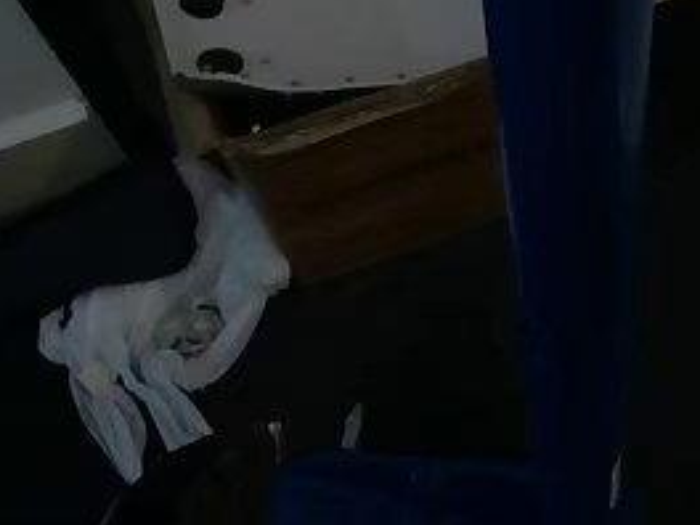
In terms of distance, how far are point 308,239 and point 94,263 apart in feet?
0.540

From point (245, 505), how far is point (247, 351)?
2.140 feet

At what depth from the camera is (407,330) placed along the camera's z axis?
730 millimetres

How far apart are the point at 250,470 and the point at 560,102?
0.146 feet

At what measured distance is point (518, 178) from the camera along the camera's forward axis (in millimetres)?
105

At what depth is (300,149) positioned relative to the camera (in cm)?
64.5

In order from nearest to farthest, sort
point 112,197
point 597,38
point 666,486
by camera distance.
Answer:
point 597,38 → point 666,486 → point 112,197

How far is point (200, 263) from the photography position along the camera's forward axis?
76.2cm

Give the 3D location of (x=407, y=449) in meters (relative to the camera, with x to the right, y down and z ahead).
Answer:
(0.036, 0.119, 0.689)

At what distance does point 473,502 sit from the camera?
2.131ft

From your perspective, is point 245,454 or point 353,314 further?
point 353,314

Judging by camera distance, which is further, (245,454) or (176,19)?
(176,19)

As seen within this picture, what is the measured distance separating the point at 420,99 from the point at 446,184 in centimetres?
9.5

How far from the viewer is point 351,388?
0.719 m

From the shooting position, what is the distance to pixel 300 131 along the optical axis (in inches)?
24.75

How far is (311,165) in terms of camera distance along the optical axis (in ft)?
2.165

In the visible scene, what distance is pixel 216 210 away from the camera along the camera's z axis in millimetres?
772

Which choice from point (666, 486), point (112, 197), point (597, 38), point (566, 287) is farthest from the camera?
point (112, 197)

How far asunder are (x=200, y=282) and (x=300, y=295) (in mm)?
68

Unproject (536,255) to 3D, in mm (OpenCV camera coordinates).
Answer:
(20, -1, 115)

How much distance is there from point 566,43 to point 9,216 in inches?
31.35

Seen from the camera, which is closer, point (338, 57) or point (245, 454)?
point (245, 454)

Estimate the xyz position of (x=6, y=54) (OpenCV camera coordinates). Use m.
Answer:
(-0.222, -0.136, 0.743)
